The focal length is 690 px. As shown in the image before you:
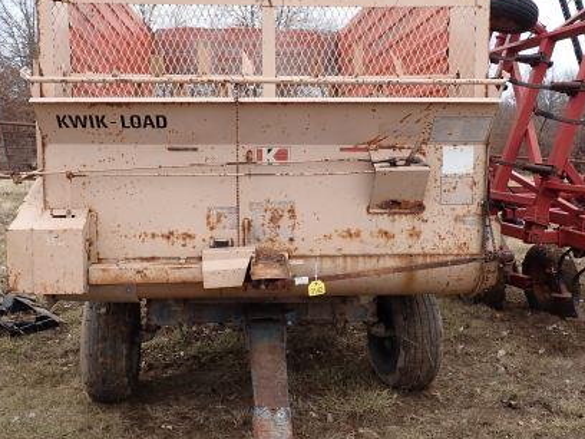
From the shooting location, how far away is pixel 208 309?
141 inches

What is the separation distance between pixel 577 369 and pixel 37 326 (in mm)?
3861

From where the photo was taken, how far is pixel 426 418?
376 centimetres

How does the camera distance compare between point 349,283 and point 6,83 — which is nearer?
point 349,283

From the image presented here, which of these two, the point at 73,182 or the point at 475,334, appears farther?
the point at 475,334

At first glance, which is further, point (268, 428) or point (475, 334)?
point (475, 334)

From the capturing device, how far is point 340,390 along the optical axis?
4.07 meters

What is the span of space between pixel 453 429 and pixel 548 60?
3687 mm

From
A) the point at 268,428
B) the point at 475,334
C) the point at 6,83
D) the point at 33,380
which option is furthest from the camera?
the point at 6,83

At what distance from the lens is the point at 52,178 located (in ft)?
10.1

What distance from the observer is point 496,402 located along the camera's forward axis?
4000 millimetres

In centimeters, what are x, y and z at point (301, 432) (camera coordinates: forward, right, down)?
(356, 5, 110)

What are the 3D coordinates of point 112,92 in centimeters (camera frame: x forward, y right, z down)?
(326, -86, -60)

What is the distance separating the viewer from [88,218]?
3065 millimetres

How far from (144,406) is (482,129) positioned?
2364mm

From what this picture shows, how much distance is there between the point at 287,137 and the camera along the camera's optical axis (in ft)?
10.4

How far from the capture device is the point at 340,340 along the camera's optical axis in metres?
5.05

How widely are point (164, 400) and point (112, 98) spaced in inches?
72.9

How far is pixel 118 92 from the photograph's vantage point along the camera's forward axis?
332cm

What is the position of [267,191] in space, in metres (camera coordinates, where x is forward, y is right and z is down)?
(3.19, -0.12, -0.13)

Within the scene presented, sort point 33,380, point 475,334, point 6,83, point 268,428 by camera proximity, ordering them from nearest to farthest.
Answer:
point 268,428 → point 33,380 → point 475,334 → point 6,83

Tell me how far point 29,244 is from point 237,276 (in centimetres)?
88

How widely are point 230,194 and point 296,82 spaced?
59 cm
